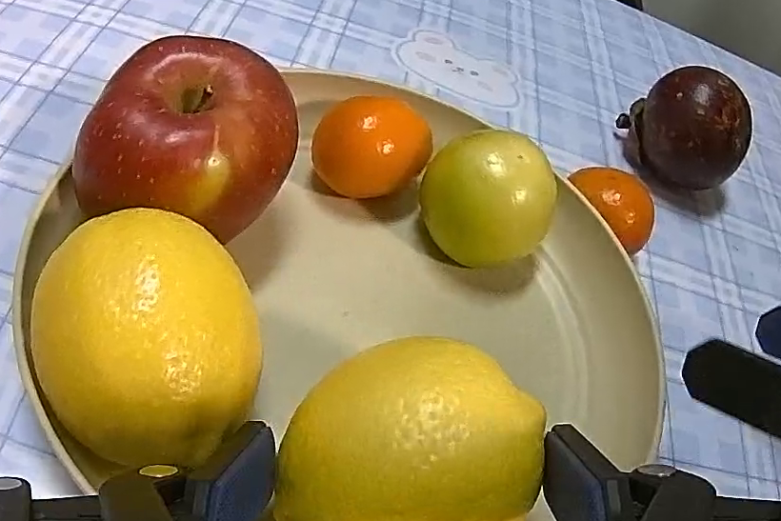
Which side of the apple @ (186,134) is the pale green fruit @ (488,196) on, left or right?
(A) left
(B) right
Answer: B
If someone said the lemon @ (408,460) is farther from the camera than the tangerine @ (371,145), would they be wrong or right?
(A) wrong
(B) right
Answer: A
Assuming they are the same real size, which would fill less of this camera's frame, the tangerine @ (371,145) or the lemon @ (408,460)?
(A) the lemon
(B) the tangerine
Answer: B
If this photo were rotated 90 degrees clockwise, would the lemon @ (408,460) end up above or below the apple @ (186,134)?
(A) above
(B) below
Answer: B
